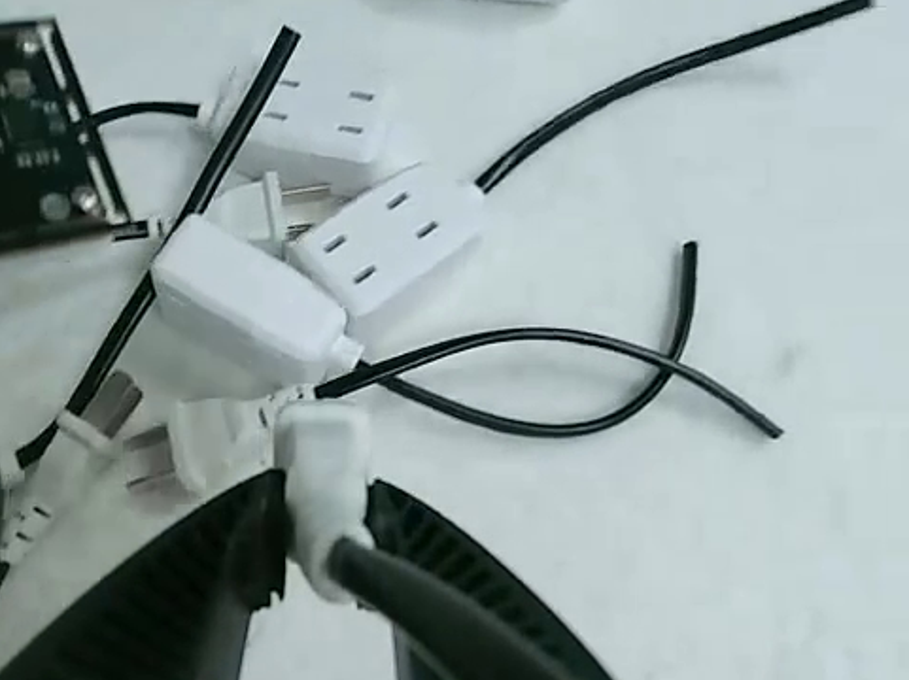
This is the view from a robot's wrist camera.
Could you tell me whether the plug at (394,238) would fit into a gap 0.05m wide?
yes

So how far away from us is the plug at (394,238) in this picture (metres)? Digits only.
0.226

